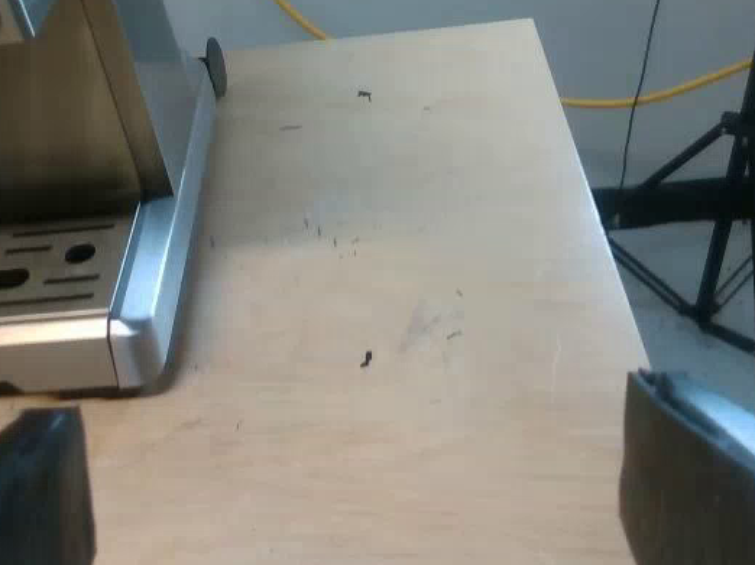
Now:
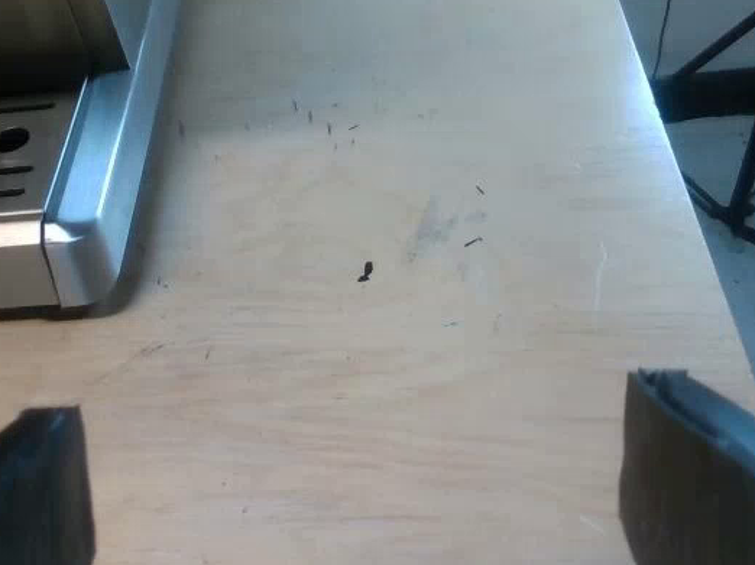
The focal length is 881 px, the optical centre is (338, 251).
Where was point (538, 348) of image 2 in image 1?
[506, 421]
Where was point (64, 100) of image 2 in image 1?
[122, 221]
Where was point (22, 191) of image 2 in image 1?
[91, 294]
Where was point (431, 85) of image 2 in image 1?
[418, 207]
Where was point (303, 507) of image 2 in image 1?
[318, 548]
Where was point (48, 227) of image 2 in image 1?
[113, 323]
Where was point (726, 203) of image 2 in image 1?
[693, 301]
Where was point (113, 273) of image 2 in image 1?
[161, 360]
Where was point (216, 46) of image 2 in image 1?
[239, 173]
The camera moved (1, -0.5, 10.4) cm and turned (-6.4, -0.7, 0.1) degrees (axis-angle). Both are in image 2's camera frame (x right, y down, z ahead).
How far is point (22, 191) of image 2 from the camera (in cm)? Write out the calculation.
In image 1: (91, 294)
Lens distortion: small
Corrected for the turn = (91, 294) rotated by (6.4, 0.7, -0.1) degrees = (102, 196)
Disparity in x = 102 - 22 = 80 px
Pixels from centre = 102 - 338 = -236 px
Depth = (focal length · move right - pixels from centre · move ahead) / disparity = (881 · 1 - (-236) · 10.4) / 80 = (881 - (-2454.4)) / 80 = 3335.4 / 80 = 41.7 cm
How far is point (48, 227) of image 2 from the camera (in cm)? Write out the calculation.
In image 1: (113, 323)
Lens distortion: small
Corrected for the turn = (113, 323) rotated by (6.4, 0.7, -0.1) degrees = (125, 225)
Disparity in x = 125 - 48 = 77 px
Pixels from centre = 125 - 338 = -213 px
Depth = (focal length · move right - pixels from centre · move ahead) / disparity = (881 · 1 - (-213) · 10.4) / 77 = (881 - (-2215.2)) / 77 = 3096.2 / 77 = 40.2 cm
